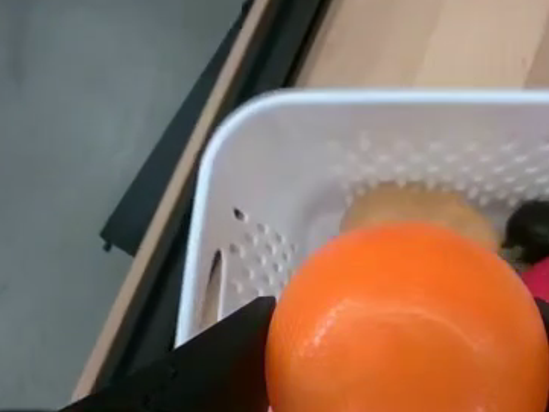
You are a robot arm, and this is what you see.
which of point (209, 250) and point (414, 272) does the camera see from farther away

point (209, 250)

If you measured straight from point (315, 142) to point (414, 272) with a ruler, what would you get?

approx. 3.3 inches

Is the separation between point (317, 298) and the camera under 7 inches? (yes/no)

yes

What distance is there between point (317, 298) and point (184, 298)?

approx. 2.1 inches

